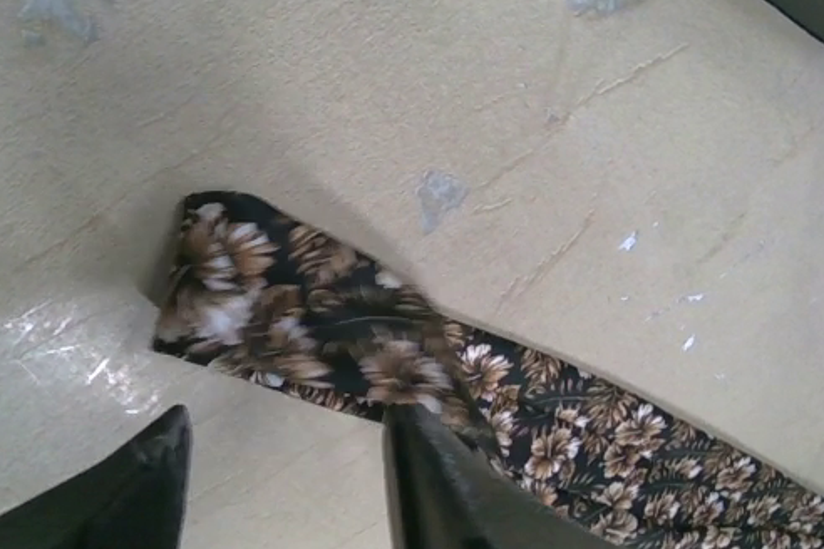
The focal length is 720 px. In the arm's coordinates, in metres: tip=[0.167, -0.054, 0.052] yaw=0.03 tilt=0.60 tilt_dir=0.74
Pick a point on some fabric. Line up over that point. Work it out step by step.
Fabric: pixel (285, 312)
Going straight down, the gripper lands at: (246, 351)
Error right in the image ≈ 0.011 m
Error up in the image ≈ 0.007 m
Image right, in the arm's axes = (cos(yaw), sin(yaw)) = (cos(0.03), sin(0.03)) = (1.000, 0.030)
Image up, in the arm's axes = (-sin(yaw), cos(yaw)) = (-0.030, 1.000)
Move = error right * image right + error up * image up = 0.011 * (1.000, 0.030) + 0.007 * (-0.030, 1.000) = (0.011, 0.007) m
New position = tip + move = (0.167, -0.054) + (0.011, 0.007) = (0.178, -0.047) m
Distance to move = sqrt(0.011^2 + 0.007^2) = 0.013 m
Already lined up (within 0.02 m)? 0.013 < 0.02, so yes
